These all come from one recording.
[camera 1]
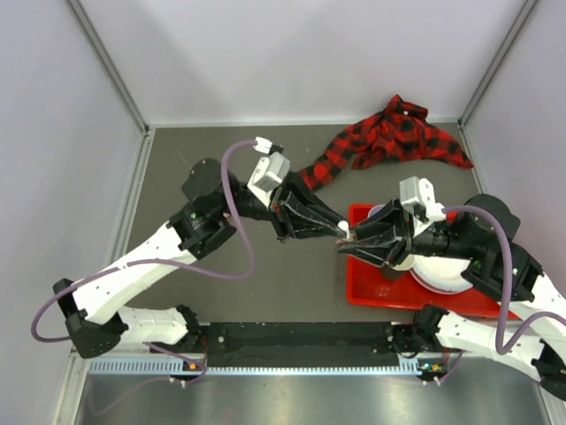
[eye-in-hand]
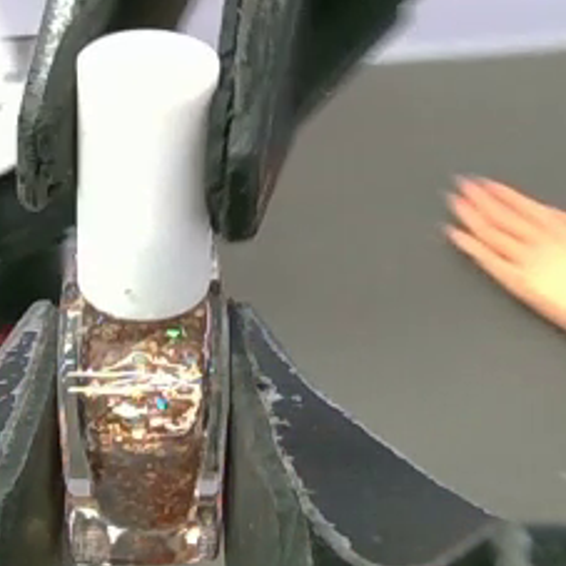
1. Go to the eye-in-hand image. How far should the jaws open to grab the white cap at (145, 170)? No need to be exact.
14 millimeters.
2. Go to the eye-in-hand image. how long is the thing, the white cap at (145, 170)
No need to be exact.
33 millimeters.
